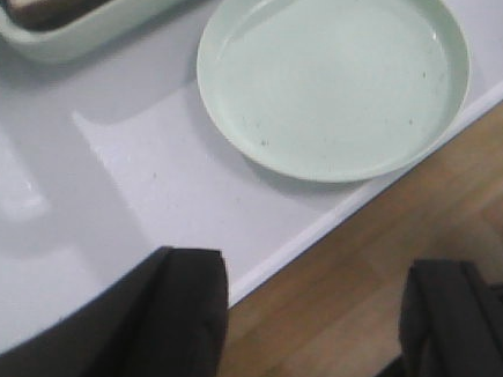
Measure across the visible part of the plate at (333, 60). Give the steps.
True span: about 18.4 cm
Opposite edges: (198, 69), (468, 69)
Apparent span = 468 - 198 = 270 px
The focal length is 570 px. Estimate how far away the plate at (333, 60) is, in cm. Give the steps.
Distance = focal length * true span / apparent span = 570 * 18.4 / 270 = 38.8 cm
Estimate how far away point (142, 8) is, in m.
0.381
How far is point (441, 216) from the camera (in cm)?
115.4
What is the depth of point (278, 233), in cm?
36.1
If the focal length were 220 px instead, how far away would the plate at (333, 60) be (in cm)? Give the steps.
Distance = focal length * true span / apparent span = 220 * 18.4 / 270 = 15.0 cm
